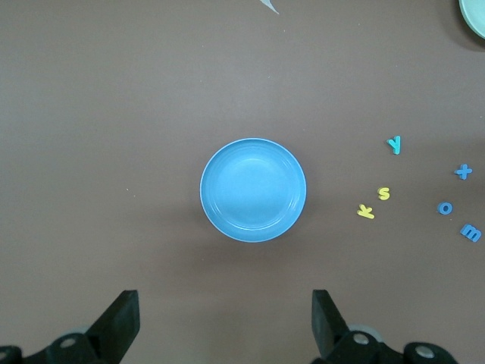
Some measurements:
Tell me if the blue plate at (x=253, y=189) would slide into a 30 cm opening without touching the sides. Yes
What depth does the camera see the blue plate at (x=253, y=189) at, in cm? 56.6
